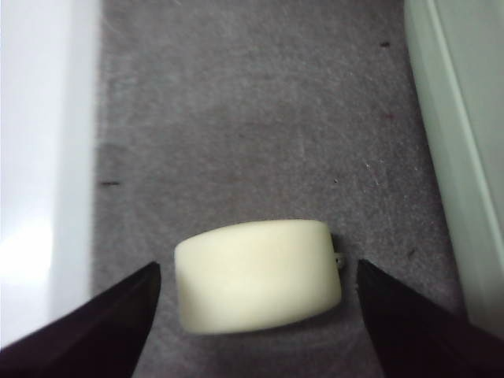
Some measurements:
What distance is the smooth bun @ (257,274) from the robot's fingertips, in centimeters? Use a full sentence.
The Euclidean distance from the gripper fingertips to the smooth bun @ (257,274) is 0.3 centimeters.

